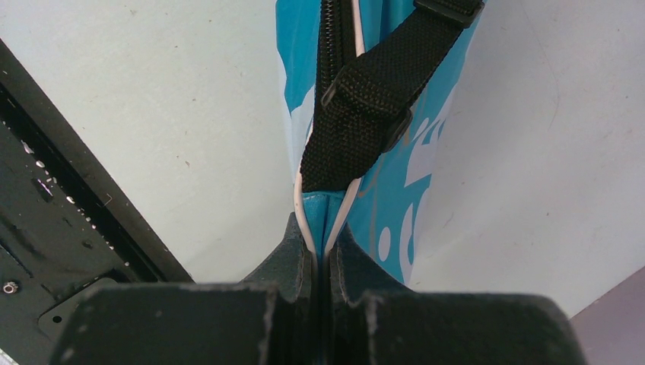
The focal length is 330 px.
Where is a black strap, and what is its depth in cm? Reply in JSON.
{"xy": [361, 119], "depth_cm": 10.6}
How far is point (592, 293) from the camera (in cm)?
39.4
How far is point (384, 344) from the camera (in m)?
0.031
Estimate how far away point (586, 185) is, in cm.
36.1
